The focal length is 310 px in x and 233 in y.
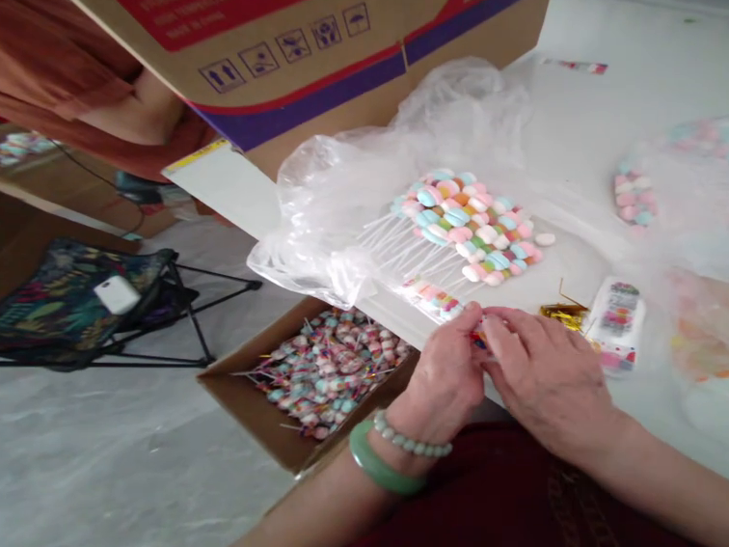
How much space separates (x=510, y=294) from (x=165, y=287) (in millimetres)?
915

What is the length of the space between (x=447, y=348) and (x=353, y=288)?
6.15 inches

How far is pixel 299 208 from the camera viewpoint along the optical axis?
400mm

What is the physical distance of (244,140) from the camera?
40.6cm

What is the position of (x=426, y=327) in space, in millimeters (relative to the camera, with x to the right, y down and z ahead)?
(76, 87, 382)

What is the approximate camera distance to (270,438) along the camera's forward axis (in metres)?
0.626

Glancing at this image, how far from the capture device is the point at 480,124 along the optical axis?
0.439 m

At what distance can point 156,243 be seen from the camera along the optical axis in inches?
61.56

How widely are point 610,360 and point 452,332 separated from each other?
0.629ft

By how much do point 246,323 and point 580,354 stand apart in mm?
1166

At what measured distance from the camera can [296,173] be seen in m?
0.431

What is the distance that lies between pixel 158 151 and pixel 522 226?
2.614 feet

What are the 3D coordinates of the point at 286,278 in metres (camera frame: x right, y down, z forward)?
(-0.090, 0.006, 0.434)

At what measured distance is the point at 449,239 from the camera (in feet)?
1.172

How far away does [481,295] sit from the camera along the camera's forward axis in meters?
0.373

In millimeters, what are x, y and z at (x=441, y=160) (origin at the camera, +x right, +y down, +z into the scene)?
(116, -232, 451)

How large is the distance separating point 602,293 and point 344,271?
0.311m

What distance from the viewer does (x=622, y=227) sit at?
0.336 meters
